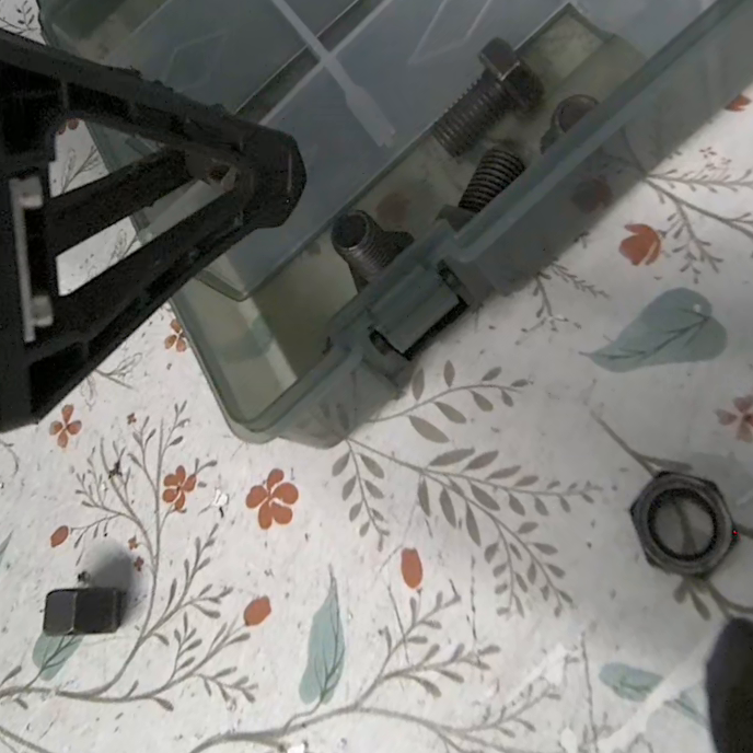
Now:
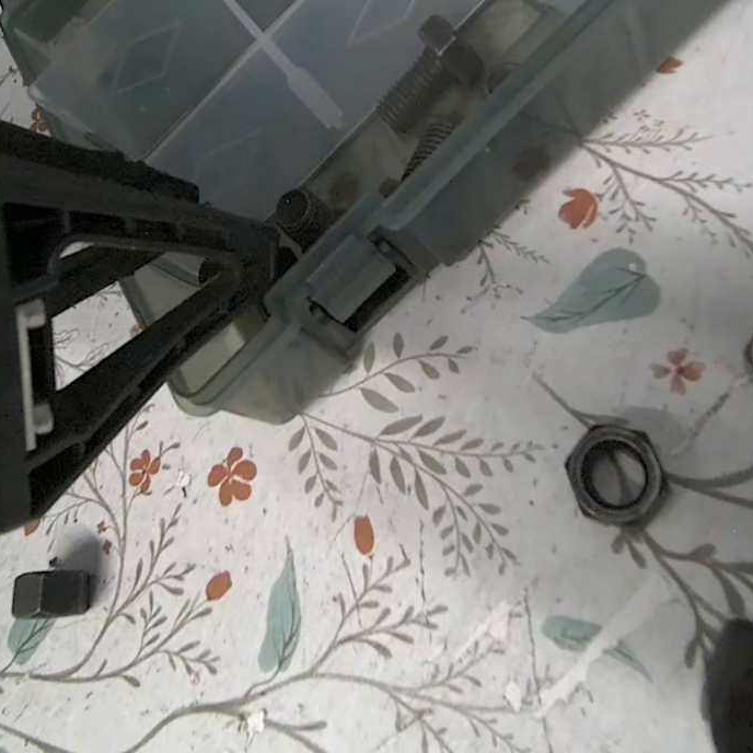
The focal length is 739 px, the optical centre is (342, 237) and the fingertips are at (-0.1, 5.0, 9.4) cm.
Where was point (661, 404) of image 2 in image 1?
[727, 451]
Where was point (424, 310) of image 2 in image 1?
[476, 339]
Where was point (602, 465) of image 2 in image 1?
[666, 512]
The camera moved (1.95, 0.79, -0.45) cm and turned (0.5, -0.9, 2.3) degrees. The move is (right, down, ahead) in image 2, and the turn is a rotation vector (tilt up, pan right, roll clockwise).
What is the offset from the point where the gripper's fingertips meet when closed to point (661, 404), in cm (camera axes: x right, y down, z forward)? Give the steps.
Match in image 1: (727, 451)
Lens distortion: small
With the camera's turn undone = (727, 451) rotated by (-0.5, 0.9, -2.3) degrees = (751, 444)
Disparity in x = 751 - 661 = 90 px
Pixels from centre = 751 - 342 = 409 px
Depth = (focal length × move right - pixels from centre × move ahead) / disparity = (739 × 1.95 - 409 × (-0.45)) / 90 = (1441.05 - (-184.05)) / 90 = 1625.1 / 90 = 18.1 cm
Right of the camera ≈ 7.8 cm
Down from the camera ≈ 3.8 cm
Offset = (right, down, depth) - fingertips = (7.8, 3.8, 18.1) - (-0.1, 5.0, 9.4) = (7.9, -1.2, 8.7) cm
Between the fingers? no
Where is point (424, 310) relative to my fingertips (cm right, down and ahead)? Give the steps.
Match in image 1: (476, 339)
Lens distortion: small
With the camera's turn undone = (476, 339) rotated by (-0.5, 0.9, -2.3) degrees = (492, 340)
Disparity in x = 492 - 424 = 68 px
Pixels from centre = 492 - 342 = 150 px
Depth = (focal length × move right - pixels from centre × move ahead) / disparity = (739 × 1.95 - 150 × (-0.45)) / 68 = (1441.05 - (-67.5)) / 68 = 1508.55 / 68 = 22.2 cm
Right of the camera = (x - centre x) × depth / focal length = (424 - 342) × 22.2 / 739 = 2.5 cm
Down from the camera = (y - centre y) × depth / focal length = (310 - 237) × 22.2 / 739 = 2.2 cm
Offset = (right, down, depth) - fingertips = (2.5, 2.2, 22.2) - (-0.1, 5.0, 9.4) = (2.6, -2.8, 12.8) cm
Between the fingers? no
